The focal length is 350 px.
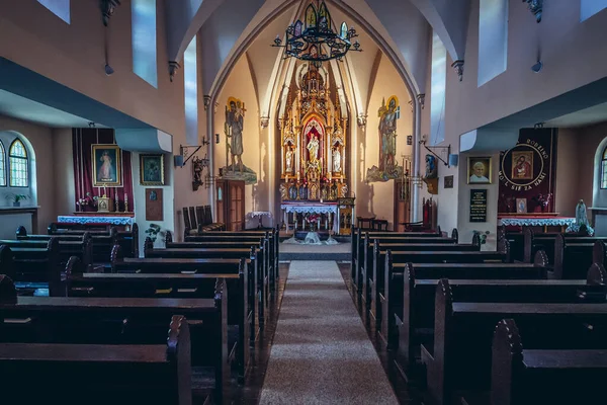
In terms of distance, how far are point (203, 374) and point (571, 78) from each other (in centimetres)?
519

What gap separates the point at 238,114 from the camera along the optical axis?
1370 cm

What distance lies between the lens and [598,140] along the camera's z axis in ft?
35.0

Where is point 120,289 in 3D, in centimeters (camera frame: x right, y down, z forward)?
(-155, 73, 298)

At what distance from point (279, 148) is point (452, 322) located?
45.7ft

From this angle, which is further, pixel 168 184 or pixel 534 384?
pixel 168 184

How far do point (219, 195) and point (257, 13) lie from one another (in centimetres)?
577

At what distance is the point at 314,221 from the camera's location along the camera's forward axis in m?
12.9

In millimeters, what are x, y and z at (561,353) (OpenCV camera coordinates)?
(1148, 671, 1562)

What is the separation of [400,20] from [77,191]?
11.3 metres

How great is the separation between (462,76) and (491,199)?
2845 mm

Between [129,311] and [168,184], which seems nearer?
[129,311]

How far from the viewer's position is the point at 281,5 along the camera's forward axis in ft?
36.7

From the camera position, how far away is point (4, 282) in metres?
2.18

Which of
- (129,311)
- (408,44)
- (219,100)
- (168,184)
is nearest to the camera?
(129,311)

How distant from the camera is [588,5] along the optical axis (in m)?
4.14

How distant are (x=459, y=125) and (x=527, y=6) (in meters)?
2.89

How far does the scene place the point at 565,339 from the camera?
2.29 metres

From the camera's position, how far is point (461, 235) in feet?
26.2

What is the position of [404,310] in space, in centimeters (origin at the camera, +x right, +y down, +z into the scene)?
(95, 102, 332)

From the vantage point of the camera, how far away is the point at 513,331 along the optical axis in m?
1.44

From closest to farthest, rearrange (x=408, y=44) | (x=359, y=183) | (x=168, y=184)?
(x=168, y=184)
(x=408, y=44)
(x=359, y=183)
